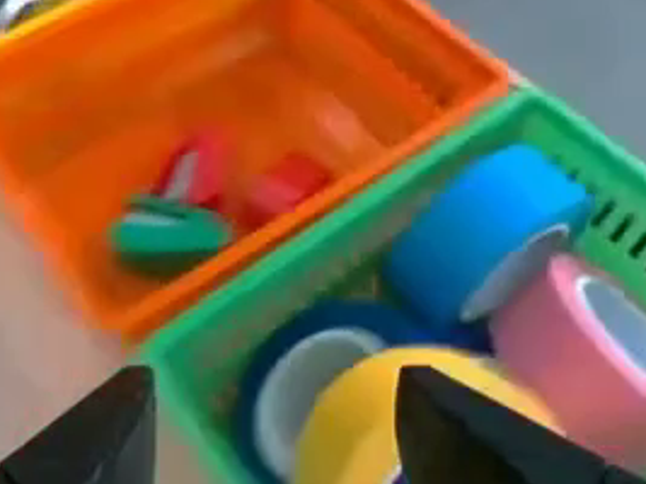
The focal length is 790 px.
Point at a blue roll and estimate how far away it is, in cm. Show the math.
Position in the image: (485, 223)
Edge pixels: (407, 303), (561, 167)
Size in the image = sqrt((561 - 407)^2 + (303 - 167)^2) = 205 px
True size ≈ 5.7 cm
Depth = focal length * true size / size in the image = 790 * 5.7 / 205 = 22.0 cm
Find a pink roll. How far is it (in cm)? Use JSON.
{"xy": [596, 364], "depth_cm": 19.7}
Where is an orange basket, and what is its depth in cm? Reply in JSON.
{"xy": [378, 32], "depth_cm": 27.9}
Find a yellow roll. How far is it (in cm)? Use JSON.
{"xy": [356, 468], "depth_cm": 16.1}
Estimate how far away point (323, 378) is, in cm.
21.0
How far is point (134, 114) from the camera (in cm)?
30.5
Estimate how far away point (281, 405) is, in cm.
21.6
